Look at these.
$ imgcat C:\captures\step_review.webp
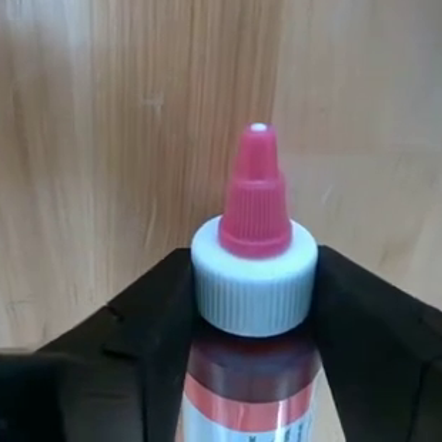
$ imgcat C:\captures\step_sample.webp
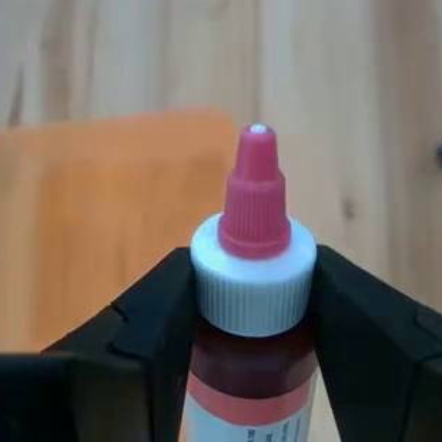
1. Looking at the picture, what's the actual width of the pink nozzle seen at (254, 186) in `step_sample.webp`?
1.2 centimeters
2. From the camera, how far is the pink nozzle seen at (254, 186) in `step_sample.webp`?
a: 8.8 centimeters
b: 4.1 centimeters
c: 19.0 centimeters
a
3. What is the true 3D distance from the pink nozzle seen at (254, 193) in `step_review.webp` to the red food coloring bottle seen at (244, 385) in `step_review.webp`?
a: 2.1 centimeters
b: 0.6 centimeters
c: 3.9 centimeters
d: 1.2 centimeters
c
